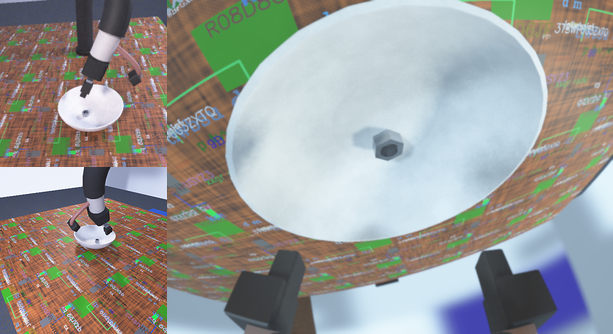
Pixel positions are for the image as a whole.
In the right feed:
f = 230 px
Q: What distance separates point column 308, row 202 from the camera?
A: That's 0.160 m.
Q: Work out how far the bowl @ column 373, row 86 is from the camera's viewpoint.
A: The bowl @ column 373, row 86 sits about 0.126 m away.
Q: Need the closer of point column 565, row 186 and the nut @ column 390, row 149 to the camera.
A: That's the nut @ column 390, row 149.
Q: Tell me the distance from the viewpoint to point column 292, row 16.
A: The depth is 0.086 m.
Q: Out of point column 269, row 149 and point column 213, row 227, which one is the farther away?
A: Point column 213, row 227, it's more distant.
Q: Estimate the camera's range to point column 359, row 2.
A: Estimated at 0.089 m.
